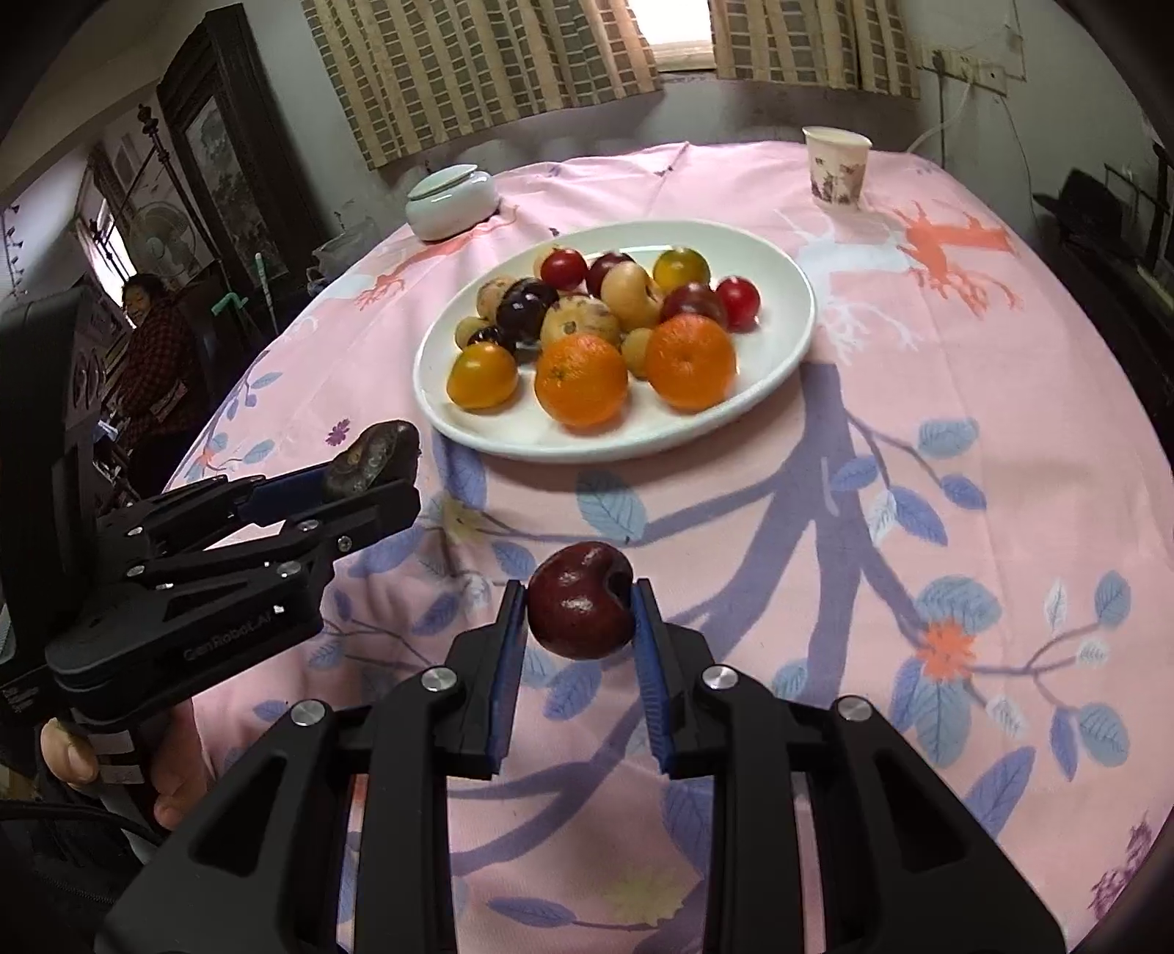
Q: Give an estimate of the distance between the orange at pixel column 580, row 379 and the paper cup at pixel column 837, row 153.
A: 0.372 meters
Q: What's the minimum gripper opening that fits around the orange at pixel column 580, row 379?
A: 0.045 meters
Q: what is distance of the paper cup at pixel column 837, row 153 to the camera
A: 0.295 meters
